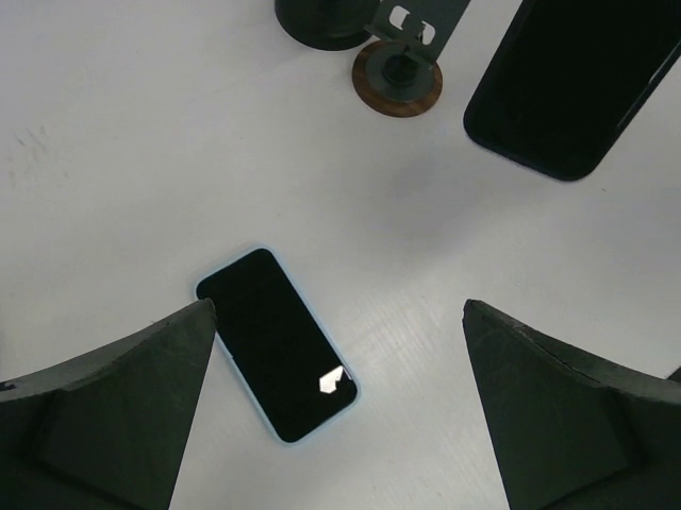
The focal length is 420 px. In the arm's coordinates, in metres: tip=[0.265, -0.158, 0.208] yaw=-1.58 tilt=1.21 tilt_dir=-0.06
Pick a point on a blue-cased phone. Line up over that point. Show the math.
Blue-cased phone: at (277, 342)
Where the gripper would land: (308, 358)
Gap right in the image ≈ -0.025 m
Gap up in the image ≈ 0.012 m
Image right, in the arm's axes = (cos(yaw), sin(yaw)) = (cos(-1.58), sin(-1.58)) = (-0.009, -1.000)
Image up, in the arm's axes = (-sin(yaw), cos(yaw)) = (1.000, -0.009)
Move = gap right × image right + gap up × image up = -0.025 × (-0.009, -1.000) + 0.012 × (1.000, -0.009) = (0.012, 0.025) m
Target = tip + move = (0.265, -0.158) + (0.012, 0.025) = (0.277, -0.133) m
Distance to move = √(0.012² + 0.025²) = 0.028 m
Lined up to begin with (within 0.02 m)? 0.028 ≥ 0.02, so no
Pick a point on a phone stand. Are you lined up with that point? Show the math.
Phone stand: at (397, 75)
Where the gripper would land: (308, 358)
Gap right in the image ≈ 0.080 m
Gap up in the image ≈ 0.272 m
Image right, in the arm's axes = (cos(yaw), sin(yaw)) = (cos(-1.58), sin(-1.58)) = (-0.009, -1.000)
Image up, in the arm's axes = (-sin(yaw), cos(yaw)) = (1.000, -0.009)
Move = gap right × image right + gap up × image up = 0.080 × (-0.009, -1.000) + 0.272 × (1.000, -0.009) = (0.271, -0.082) m
Target = tip + move = (0.265, -0.158) + (0.271, -0.082) = (0.536, -0.240) m
Distance to move = √(0.271² + (-0.082)²) = 0.283 m
Lined up (within 0.02 m)? 0.283 ≥ 0.02, so no
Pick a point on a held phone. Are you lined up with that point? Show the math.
Held phone: at (569, 80)
Where the gripper would land: (308, 358)
Gap right in the image ≈ 0.108 m
Gap up in the image ≈ 0.110 m
Image right, in the arm's axes = (cos(yaw), sin(yaw)) = (cos(-1.58), sin(-1.58)) = (-0.009, -1.000)
Image up, in the arm's axes = (-sin(yaw), cos(yaw)) = (1.000, -0.009)
Move = gap right × image right + gap up × image up = 0.108 × (-0.009, -1.000) + 0.110 × (1.000, -0.009) = (0.109, -0.109) m
Target = tip + move = (0.265, -0.158) + (0.109, -0.109) = (0.374, -0.267) m
Distance to move = √(0.109² + (-0.109)²) = 0.154 m
Lined up (within 0.02 m)? 0.154 ≥ 0.02, so no
